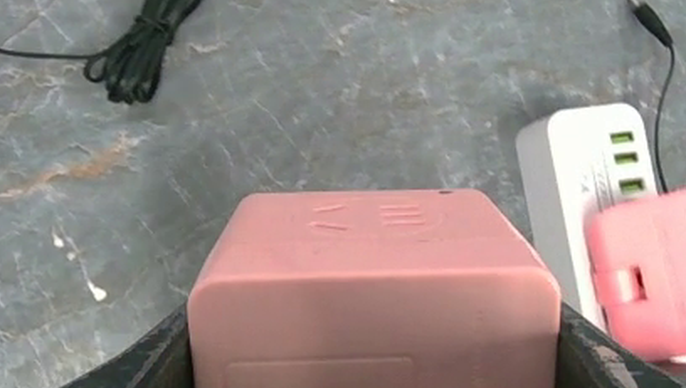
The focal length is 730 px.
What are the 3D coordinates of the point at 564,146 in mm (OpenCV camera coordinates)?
(95, -20, 306)

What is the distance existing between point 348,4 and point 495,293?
238 mm

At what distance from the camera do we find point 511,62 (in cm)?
34.1

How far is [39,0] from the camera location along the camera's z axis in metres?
0.30

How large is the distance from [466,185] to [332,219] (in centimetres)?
19.4

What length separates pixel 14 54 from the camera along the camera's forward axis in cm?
28.6

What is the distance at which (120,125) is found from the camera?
0.973ft

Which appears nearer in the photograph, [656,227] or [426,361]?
[426,361]

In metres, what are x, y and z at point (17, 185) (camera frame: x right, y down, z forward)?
(-0.123, -0.003, 0.285)

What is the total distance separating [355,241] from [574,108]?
21.5 cm

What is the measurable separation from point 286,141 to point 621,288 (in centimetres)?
15.0

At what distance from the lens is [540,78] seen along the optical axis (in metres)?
0.34

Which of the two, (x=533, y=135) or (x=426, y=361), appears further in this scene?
(x=533, y=135)

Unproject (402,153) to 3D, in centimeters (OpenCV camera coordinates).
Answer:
(2.7, -1.8, 32.2)

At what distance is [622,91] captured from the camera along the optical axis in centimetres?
35.3

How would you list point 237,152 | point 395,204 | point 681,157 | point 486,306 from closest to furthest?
point 486,306, point 395,204, point 237,152, point 681,157

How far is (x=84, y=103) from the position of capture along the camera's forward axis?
0.966ft

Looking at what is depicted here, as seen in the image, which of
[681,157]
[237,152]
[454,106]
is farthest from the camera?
[681,157]

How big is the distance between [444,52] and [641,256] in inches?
4.96

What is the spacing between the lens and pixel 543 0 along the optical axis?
1.148 feet

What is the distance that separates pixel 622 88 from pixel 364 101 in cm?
13.4

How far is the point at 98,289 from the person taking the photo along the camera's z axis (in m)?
0.28

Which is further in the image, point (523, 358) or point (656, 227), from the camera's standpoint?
point (656, 227)
